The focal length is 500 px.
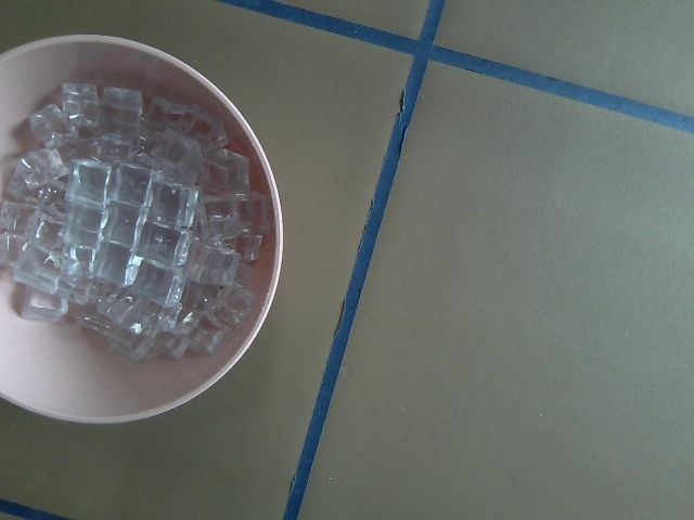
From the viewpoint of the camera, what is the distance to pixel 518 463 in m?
0.362

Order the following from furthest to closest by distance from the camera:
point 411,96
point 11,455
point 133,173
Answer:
point 11,455, point 411,96, point 133,173

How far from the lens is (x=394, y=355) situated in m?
0.358

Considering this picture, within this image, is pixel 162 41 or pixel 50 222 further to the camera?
pixel 162 41

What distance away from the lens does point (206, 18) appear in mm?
342

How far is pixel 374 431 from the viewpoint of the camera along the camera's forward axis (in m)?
0.362

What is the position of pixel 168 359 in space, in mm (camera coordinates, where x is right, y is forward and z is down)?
(-111, 310, 62)

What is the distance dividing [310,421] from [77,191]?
217 millimetres

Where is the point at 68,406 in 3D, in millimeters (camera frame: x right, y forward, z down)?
(-154, 276, 82)

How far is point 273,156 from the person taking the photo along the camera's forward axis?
34.9 centimetres

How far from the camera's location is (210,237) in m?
0.297

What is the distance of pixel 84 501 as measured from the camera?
14.63 inches

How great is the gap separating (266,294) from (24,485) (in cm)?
27.1

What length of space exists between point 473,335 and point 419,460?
100mm

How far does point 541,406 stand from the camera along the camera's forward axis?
35.8 cm

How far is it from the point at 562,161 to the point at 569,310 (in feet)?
0.340

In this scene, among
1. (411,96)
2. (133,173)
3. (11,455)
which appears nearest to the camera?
(133,173)

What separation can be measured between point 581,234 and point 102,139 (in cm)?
31.7

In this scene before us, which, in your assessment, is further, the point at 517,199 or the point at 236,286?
the point at 517,199

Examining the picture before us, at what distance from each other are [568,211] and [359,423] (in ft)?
0.688

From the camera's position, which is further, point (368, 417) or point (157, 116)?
point (368, 417)

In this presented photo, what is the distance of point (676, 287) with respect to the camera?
0.349 metres

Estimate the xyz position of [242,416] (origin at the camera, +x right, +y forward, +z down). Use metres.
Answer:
(-0.077, 0.364, 0.115)
